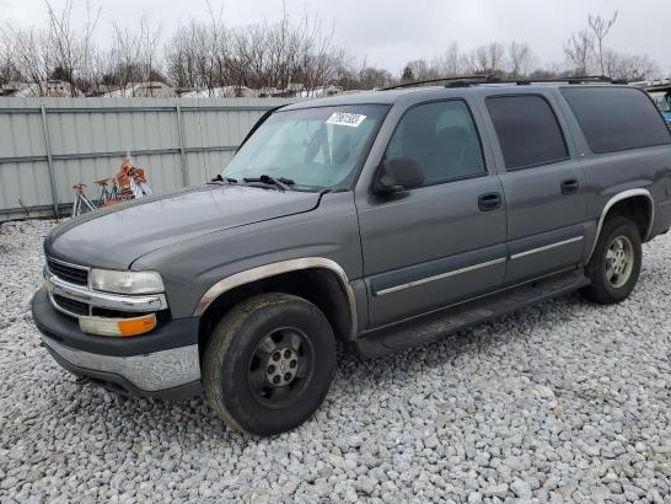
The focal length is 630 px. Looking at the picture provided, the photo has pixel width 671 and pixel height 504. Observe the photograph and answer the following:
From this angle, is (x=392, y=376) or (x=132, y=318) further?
(x=392, y=376)

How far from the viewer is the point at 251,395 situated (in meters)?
3.23

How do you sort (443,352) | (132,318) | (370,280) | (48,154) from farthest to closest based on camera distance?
1. (48,154)
2. (443,352)
3. (370,280)
4. (132,318)

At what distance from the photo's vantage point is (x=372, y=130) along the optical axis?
3769 mm

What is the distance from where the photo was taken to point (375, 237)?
11.7ft

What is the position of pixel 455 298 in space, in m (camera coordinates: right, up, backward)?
(0.78, -0.30, -4.06)

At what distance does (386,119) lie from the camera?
12.4ft

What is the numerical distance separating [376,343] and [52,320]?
1.80 meters

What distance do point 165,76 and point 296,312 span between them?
16697 millimetres

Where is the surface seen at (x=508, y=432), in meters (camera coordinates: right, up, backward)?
(0.93, -0.97, -3.36)

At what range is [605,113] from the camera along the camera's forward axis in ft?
16.9

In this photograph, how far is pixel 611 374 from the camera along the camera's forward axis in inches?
159

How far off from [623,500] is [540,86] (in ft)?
10.5

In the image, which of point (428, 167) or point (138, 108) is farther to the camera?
point (138, 108)

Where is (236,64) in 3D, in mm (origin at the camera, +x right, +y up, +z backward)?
(-2941, 5578, -18867)

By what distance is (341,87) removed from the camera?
844 inches

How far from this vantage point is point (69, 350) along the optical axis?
10.5 ft

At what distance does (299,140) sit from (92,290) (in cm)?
169

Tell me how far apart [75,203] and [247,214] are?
350 inches

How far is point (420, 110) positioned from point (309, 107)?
87 centimetres

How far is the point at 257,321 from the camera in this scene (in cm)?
316

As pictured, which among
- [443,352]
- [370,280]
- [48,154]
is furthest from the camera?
[48,154]

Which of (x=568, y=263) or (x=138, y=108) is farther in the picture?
(x=138, y=108)
